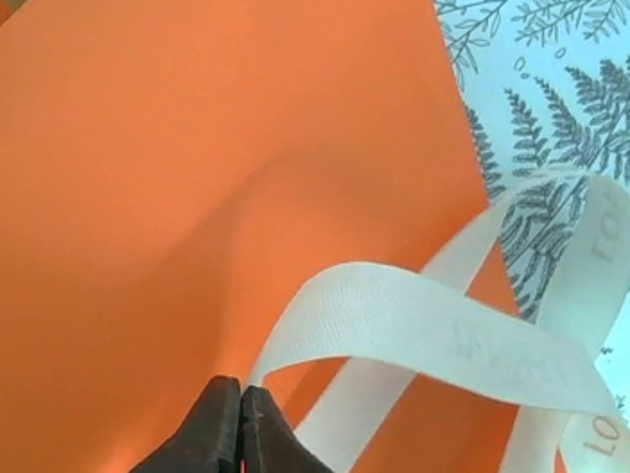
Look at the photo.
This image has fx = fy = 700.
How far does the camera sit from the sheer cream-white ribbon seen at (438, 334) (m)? Around 0.168 m
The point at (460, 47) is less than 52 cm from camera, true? Yes
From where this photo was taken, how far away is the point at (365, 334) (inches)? Around 5.9 in
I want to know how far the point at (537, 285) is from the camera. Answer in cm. Around 24.7 cm
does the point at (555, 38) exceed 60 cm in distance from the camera No
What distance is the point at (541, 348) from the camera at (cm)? Around 19.9 cm
